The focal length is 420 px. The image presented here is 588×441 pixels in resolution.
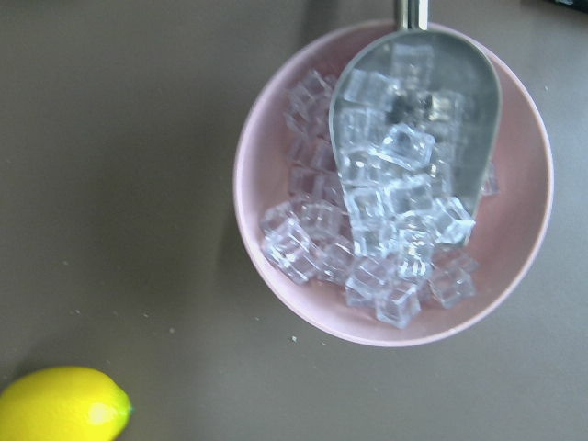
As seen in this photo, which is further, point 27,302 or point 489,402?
point 489,402

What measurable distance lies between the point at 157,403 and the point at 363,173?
0.813 ft

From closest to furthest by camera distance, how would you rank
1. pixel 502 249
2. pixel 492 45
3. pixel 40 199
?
pixel 502 249 < pixel 40 199 < pixel 492 45

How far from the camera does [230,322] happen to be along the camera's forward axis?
13.60 inches

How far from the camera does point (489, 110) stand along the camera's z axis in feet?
0.850

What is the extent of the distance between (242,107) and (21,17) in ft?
0.578

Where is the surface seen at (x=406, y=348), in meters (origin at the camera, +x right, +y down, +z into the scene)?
(0.095, 0.111, 0.363)

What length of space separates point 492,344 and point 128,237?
1.051 feet

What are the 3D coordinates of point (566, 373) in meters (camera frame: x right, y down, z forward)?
(0.243, 0.138, 0.379)

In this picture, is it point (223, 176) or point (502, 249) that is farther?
point (223, 176)

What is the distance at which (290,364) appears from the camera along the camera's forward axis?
0.353 metres

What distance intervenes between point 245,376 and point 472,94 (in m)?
0.269

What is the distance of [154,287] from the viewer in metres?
0.338

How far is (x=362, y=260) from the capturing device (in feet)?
0.907

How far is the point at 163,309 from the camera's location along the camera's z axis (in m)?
0.339

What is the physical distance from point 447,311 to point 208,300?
0.600ft

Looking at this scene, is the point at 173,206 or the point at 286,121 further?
the point at 173,206

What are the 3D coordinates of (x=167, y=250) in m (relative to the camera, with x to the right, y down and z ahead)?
(-0.101, 0.025, 0.337)

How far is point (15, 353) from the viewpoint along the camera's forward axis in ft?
1.074

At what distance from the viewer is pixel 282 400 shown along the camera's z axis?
353 millimetres

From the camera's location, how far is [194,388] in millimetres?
345

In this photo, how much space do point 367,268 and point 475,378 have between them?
7.14 inches

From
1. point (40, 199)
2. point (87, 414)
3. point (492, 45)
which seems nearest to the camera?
point (87, 414)
